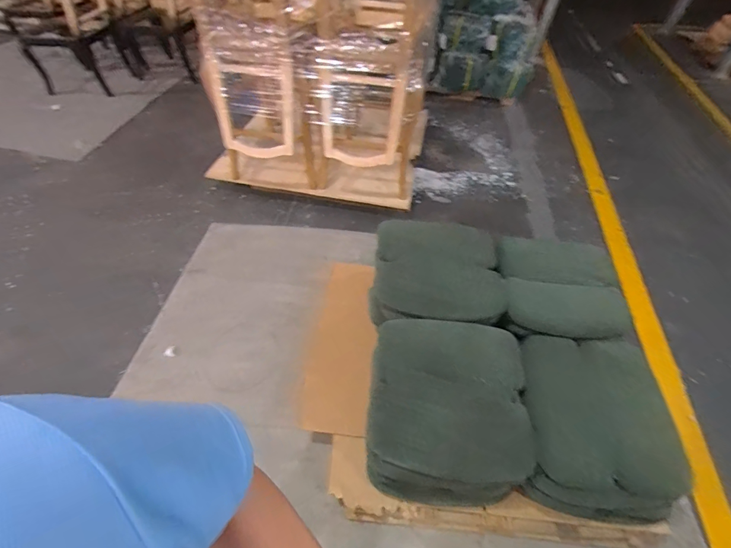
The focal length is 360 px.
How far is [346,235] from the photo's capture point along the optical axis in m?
2.075

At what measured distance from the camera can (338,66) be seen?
1590 millimetres

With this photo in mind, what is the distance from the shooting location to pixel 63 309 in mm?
1796

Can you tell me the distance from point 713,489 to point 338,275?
167.7cm

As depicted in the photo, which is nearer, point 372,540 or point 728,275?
point 372,540

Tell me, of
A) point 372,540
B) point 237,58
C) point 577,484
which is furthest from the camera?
point 237,58

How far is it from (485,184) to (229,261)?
1656 mm

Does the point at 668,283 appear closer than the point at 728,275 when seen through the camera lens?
No

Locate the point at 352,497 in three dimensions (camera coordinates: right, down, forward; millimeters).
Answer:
(-40, 705, 1139)

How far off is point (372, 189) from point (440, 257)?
3.143ft

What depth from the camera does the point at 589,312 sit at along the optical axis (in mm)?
1324

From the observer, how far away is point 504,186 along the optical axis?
7.679 ft

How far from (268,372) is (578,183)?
2.166m

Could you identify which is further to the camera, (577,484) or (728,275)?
(728,275)

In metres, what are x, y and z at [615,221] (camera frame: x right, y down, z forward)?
(1.501, -0.315, 2.173)

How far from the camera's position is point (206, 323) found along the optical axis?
64.53 inches

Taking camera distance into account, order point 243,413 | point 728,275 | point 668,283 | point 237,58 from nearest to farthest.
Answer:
point 243,413 < point 237,58 < point 728,275 < point 668,283

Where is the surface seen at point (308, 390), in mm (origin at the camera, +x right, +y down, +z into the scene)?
(-226, 461, 1431)

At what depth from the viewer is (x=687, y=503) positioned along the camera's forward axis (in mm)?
1300

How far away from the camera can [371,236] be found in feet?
6.625

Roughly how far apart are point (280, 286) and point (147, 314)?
2.097 ft

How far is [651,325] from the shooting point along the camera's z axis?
5.559 ft

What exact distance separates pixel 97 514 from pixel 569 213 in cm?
247.5
